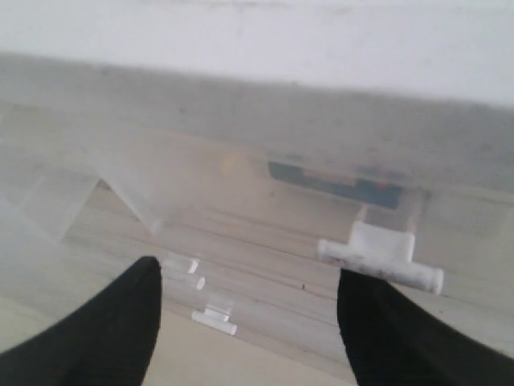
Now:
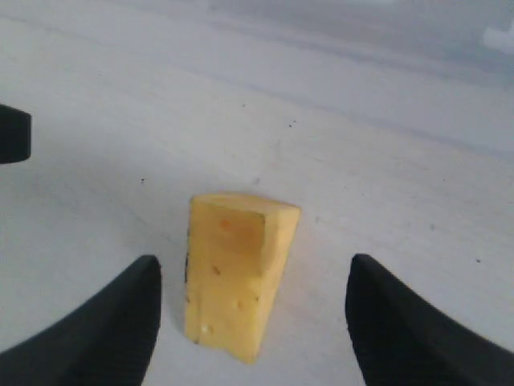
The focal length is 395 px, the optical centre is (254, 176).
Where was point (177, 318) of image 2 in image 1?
out of view
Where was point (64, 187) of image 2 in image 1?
out of view
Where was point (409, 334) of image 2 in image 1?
on the gripper
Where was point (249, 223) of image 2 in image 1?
out of view
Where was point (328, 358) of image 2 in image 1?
out of view
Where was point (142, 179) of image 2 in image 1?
out of view
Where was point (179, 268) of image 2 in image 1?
out of view
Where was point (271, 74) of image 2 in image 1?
hidden
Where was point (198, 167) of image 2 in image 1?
out of view
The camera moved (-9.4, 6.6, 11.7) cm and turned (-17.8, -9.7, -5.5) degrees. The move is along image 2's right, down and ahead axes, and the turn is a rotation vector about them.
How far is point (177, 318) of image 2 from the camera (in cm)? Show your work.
Match in image 1: out of view, so can't triangulate
Depth by eye ~ 18.6 cm
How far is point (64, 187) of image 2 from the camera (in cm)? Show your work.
Match in image 1: out of view, so can't triangulate
Depth by eye ~ 23.4 cm
